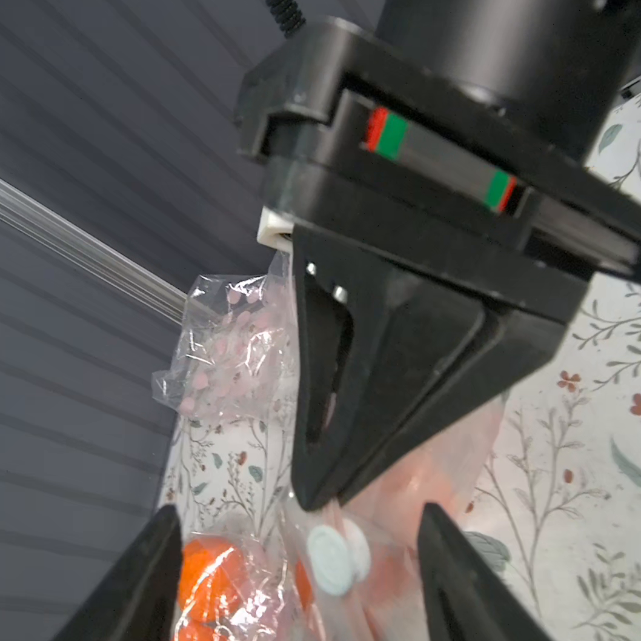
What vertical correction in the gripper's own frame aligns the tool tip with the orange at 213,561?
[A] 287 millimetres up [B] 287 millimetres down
B

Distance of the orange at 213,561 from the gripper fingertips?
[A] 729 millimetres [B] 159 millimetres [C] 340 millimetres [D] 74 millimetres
C

